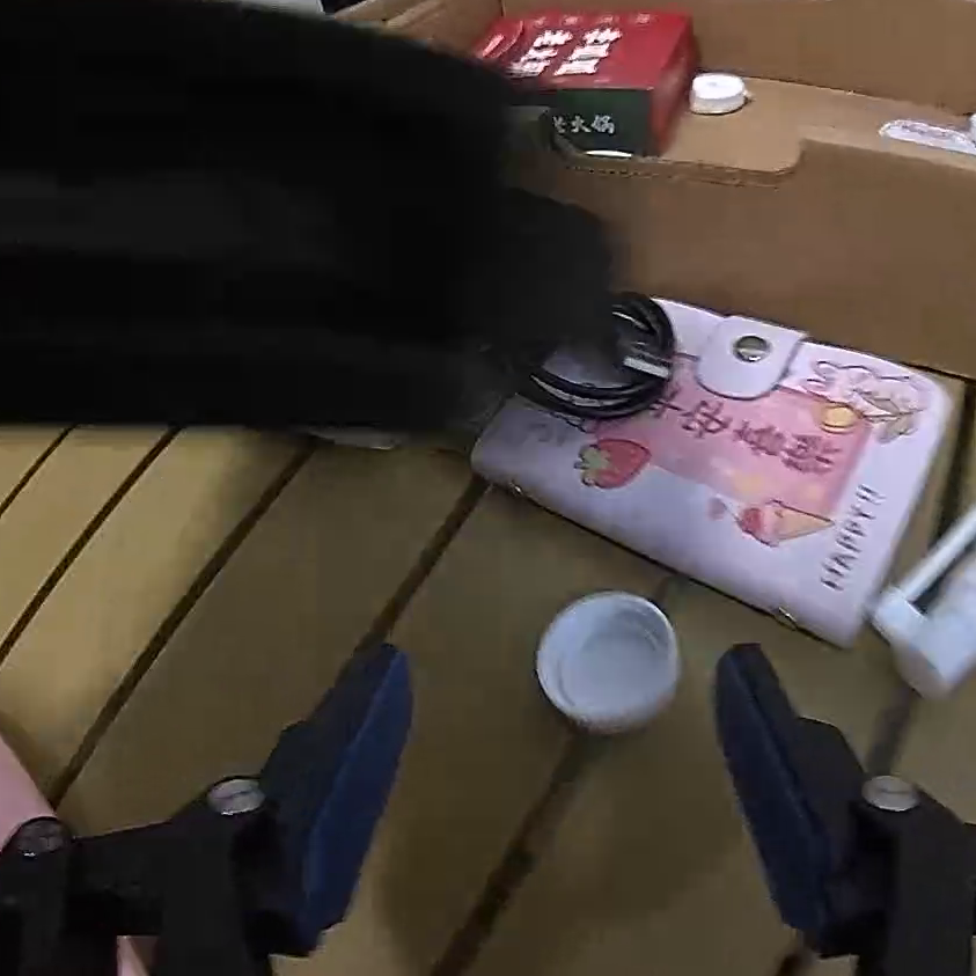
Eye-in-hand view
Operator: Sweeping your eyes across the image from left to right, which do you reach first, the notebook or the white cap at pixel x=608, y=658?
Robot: the white cap
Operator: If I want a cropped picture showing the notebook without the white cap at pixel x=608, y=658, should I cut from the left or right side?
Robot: left
